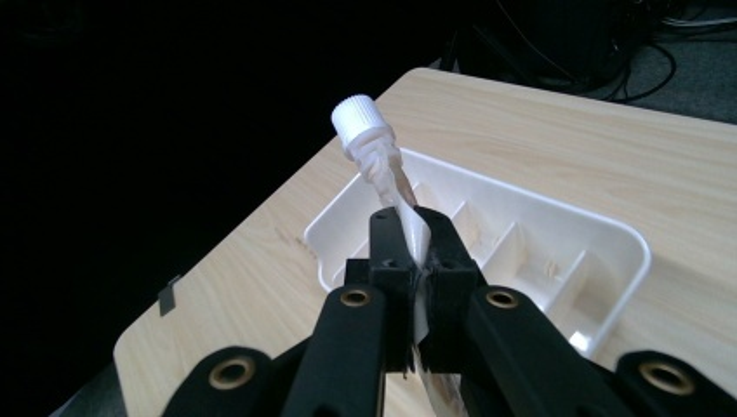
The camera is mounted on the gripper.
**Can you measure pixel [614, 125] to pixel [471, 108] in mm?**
Approximately 168 millimetres.

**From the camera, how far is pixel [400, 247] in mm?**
Roughly 88 millimetres from the viewpoint.

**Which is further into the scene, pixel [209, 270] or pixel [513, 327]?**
Pixel [209, 270] is further away.

